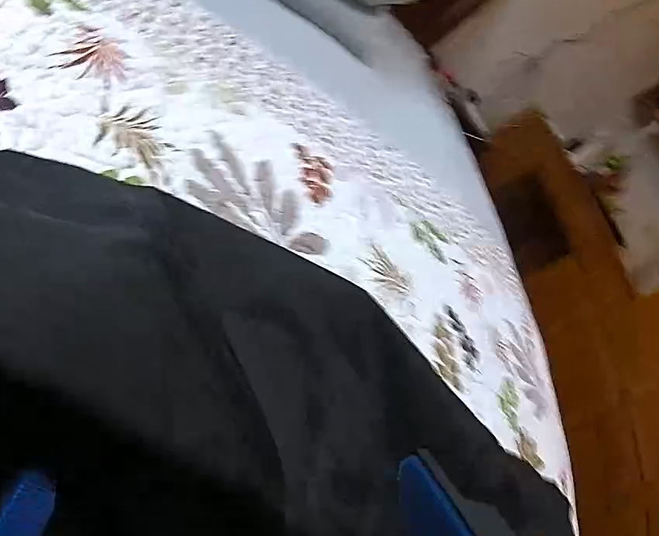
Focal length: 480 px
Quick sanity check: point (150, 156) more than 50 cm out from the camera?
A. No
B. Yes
A.

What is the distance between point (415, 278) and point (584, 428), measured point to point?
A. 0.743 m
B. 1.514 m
B.

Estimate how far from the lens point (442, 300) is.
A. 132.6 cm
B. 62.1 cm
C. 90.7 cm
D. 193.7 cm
B.

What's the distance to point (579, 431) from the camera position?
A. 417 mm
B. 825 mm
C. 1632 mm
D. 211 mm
C.

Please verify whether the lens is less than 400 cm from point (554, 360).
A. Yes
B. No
A.

